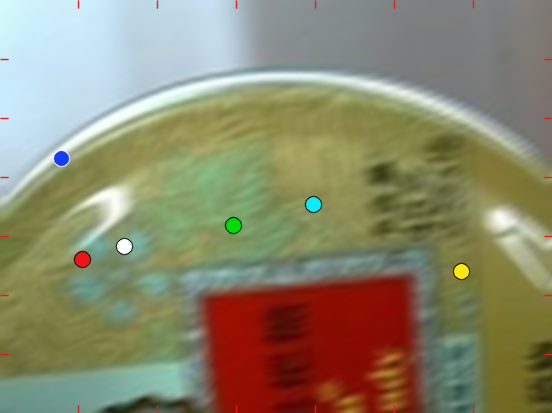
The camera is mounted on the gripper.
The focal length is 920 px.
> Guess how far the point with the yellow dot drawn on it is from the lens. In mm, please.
69
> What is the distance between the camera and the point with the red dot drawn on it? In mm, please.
67
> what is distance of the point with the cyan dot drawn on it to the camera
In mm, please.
68
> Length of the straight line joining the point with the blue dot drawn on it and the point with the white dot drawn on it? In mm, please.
8
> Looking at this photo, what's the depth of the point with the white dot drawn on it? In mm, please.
67
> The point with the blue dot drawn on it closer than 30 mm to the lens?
no
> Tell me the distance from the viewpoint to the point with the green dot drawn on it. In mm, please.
67
